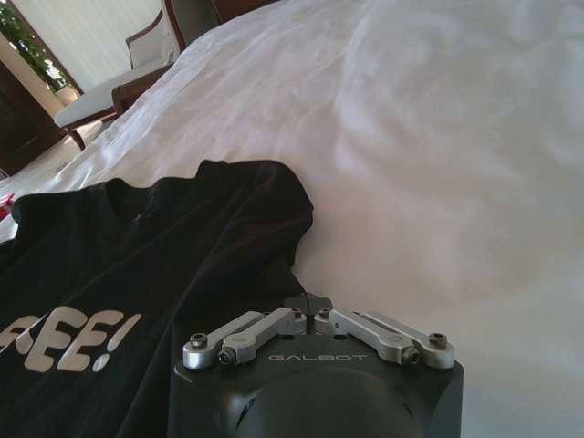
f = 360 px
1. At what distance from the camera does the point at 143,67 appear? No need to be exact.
about 325cm
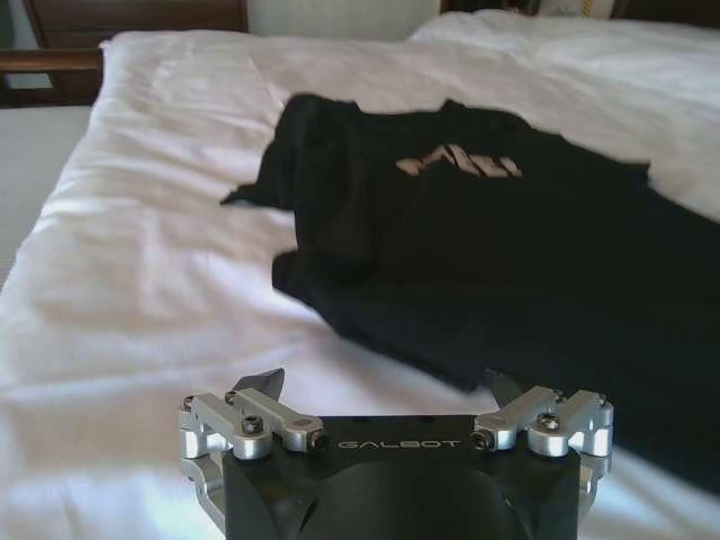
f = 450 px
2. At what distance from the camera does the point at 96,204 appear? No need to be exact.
about 42cm
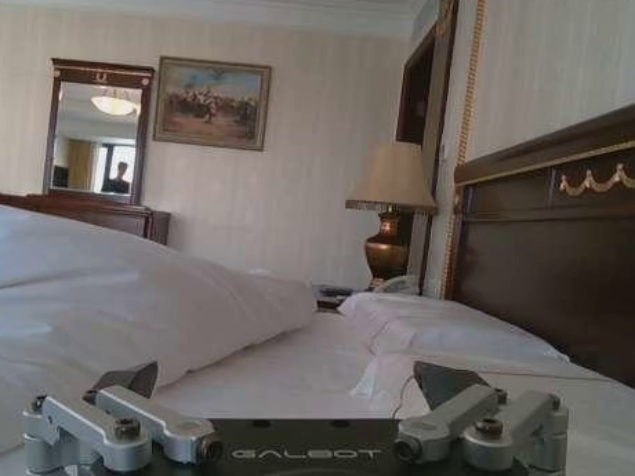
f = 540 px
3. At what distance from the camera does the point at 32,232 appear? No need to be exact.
about 71cm
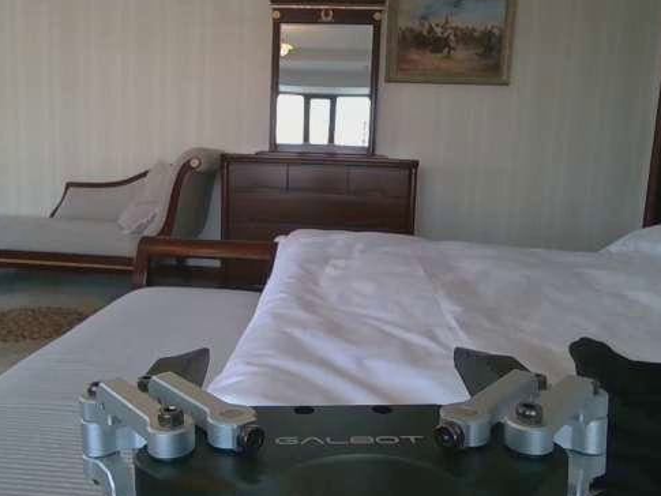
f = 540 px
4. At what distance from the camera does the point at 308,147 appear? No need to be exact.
about 355cm
